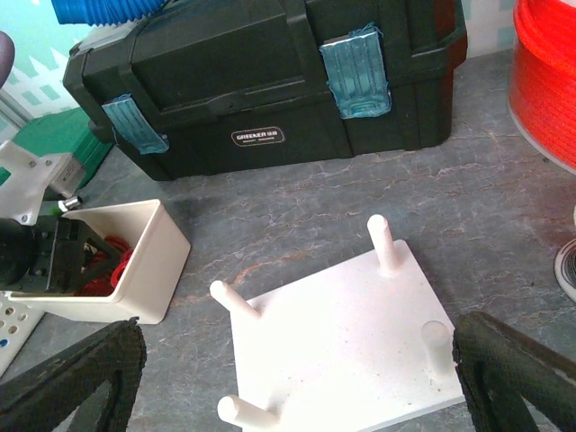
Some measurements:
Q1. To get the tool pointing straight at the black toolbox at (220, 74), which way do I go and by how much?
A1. left by 6.2 cm / up by 4.5 cm

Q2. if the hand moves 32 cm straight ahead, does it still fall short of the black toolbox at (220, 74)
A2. no

